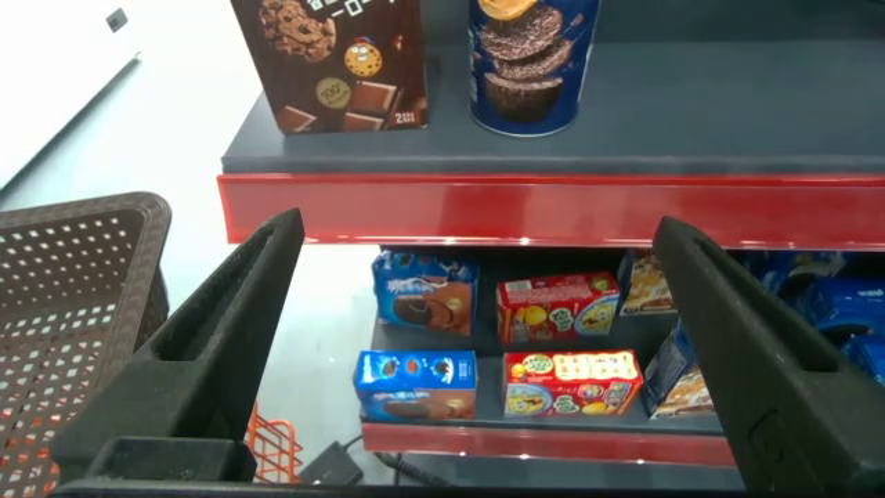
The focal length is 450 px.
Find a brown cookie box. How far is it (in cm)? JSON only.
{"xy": [336, 49], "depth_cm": 21.7}
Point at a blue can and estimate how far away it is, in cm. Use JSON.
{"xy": [530, 33], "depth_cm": 20.3}
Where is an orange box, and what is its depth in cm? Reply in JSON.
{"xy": [578, 382], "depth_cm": 46.6}
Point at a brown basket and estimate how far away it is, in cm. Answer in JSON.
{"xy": [85, 305], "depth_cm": 33.7}
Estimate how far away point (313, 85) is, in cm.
23.1
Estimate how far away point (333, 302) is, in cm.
118.2
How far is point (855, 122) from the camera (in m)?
0.24
